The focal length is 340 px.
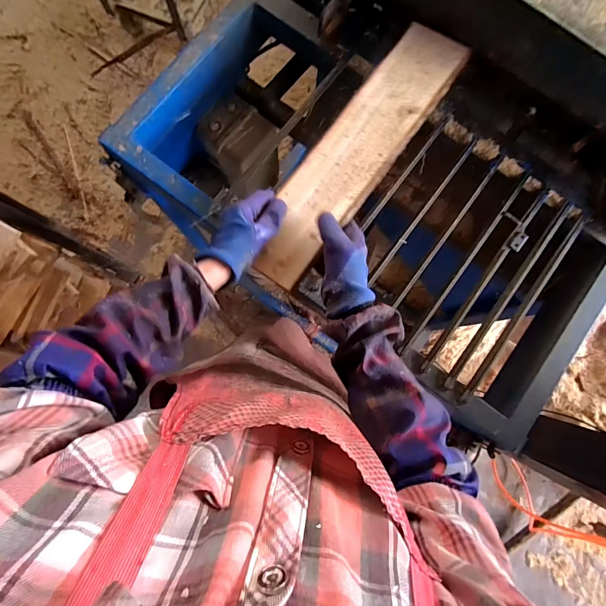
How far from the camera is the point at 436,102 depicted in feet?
1.793

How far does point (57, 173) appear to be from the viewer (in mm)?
1511

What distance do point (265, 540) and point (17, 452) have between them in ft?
0.452

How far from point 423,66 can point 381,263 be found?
328 millimetres

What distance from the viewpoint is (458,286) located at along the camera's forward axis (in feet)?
1.908

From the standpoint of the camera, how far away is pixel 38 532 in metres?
0.152

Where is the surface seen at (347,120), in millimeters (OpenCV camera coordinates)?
(69, -283, 533)

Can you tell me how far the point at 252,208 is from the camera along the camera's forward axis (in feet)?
1.495

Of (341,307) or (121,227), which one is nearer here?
(341,307)

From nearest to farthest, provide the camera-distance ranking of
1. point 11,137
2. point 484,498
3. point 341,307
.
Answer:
point 341,307
point 484,498
point 11,137

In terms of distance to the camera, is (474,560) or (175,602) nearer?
(175,602)

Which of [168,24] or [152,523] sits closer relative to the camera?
[152,523]

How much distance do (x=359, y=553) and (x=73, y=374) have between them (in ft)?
0.867

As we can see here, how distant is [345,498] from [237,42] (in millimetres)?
801

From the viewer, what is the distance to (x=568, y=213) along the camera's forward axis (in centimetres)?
60.7

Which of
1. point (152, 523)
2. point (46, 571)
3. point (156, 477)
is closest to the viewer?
point (46, 571)

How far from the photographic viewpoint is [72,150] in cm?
152.7

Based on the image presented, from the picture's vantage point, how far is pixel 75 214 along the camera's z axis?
147.4 cm

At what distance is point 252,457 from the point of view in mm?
244

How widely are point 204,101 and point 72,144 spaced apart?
3.955 feet

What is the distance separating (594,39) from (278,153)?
58.6 centimetres

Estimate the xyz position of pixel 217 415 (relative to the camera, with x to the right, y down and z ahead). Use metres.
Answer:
(-0.064, 0.085, 0.258)

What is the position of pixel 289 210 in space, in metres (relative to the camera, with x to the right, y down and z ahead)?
(-0.019, -0.133, 0.494)
